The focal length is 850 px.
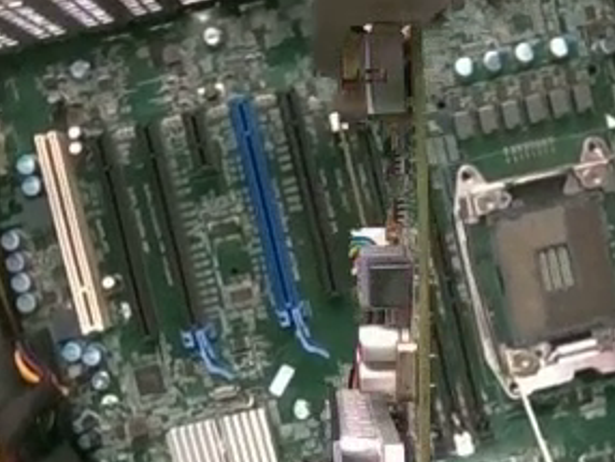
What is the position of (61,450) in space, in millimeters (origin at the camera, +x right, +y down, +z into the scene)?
(-98, 87, 337)

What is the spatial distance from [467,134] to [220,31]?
0.11m

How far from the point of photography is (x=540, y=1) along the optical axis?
36.1 cm

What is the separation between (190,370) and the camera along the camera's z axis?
1.211 feet

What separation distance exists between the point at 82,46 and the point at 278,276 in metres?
0.13

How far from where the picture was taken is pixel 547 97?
361 millimetres

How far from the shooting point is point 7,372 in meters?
0.36

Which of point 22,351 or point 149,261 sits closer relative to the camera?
point 22,351

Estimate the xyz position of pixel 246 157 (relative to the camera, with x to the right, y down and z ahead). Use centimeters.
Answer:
(-2.6, -3.1, 35.8)

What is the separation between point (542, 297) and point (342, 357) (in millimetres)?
90

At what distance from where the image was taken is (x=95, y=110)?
36.7 cm

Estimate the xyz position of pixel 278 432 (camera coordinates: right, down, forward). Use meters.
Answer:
(-0.012, 0.088, 0.368)

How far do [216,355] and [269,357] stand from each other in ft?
0.08

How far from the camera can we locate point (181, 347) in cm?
36.9

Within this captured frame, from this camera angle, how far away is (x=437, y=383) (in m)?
0.36

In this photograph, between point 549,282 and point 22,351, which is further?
point 549,282

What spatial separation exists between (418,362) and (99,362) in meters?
0.25

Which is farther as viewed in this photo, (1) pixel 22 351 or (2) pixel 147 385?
(2) pixel 147 385

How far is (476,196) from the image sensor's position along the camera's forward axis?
35.9cm

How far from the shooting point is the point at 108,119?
367 millimetres

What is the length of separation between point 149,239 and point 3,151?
7.2cm
